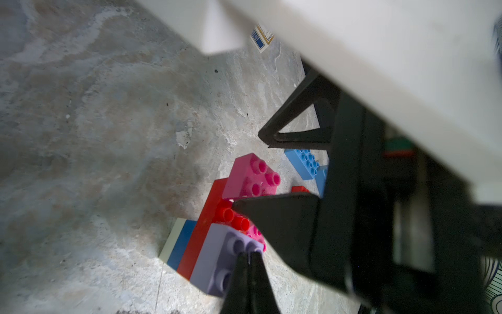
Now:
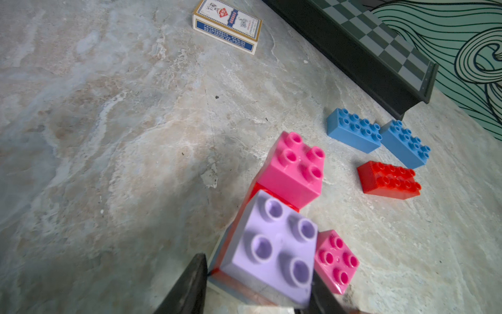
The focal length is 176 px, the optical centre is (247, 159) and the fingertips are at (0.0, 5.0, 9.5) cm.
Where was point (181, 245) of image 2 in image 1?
[137, 183]
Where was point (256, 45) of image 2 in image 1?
[266, 47]
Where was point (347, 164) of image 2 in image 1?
[287, 181]
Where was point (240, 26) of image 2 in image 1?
[262, 22]
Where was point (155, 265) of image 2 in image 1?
[106, 189]
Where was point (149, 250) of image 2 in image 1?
[106, 174]
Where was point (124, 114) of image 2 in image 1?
[123, 32]
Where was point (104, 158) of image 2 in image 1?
[86, 64]
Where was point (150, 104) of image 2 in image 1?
[153, 39]
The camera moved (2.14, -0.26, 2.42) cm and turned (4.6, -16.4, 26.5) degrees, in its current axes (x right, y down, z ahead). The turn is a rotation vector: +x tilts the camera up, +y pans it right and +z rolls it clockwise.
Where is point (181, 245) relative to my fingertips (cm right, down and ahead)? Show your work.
Match in image 1: (137, 183)
Lens distortion: small
With the camera's turn undone = (137, 183) rotated by (-4.6, 16.4, -26.5) degrees = (217, 226)
Parallax in x = 217 - 181 = 36 px
Pixels from centre = 217 - 247 = -30 px
Depth = (focal length * move right - pixels from centre * move ahead) / parallax = (176 * 2.14 - (-30) * 2.42) / 36 = (376.64 - (-72.6)) / 36 = 449.24 / 36 = 12.5 cm
Right of the camera ≈ -4.7 cm
Down from the camera ≈ 5.7 cm
From the fingertips = (right, down, depth) - fingertips = (-4.7, 5.7, 12.5) - (0.0, 5.0, 9.5) = (-4.7, 0.7, 3.0) cm
Between the fingers? no
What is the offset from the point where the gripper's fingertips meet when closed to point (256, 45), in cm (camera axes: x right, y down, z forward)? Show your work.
Match in image 1: (266, 47)
Lens distortion: small, but non-square pixels can throw off triangulation
Depth by eye ≈ 24.3 cm
Right of the camera ≈ 1.2 cm
Down from the camera ≈ -14.7 cm
From the fingertips = (right, down, depth) - fingertips = (1.2, -14.7, 24.3) - (0.0, 5.0, 9.5) = (1.2, -19.7, 14.8) cm
Between the fingers? no
